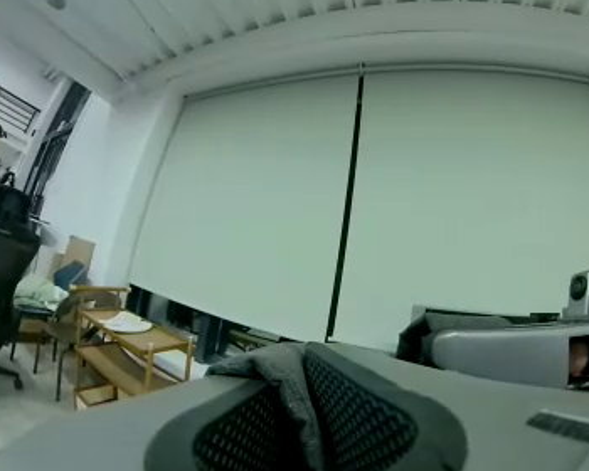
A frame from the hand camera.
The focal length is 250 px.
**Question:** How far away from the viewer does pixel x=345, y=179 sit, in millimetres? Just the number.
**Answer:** 1423

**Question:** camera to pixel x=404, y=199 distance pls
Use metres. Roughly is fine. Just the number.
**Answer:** 1.29

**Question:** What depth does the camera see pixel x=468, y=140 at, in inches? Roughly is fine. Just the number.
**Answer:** 48

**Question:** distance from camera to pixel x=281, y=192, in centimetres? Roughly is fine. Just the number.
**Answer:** 156

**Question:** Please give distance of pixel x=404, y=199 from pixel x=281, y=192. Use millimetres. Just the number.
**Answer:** 730

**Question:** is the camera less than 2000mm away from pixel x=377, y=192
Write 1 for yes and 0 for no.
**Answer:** 1

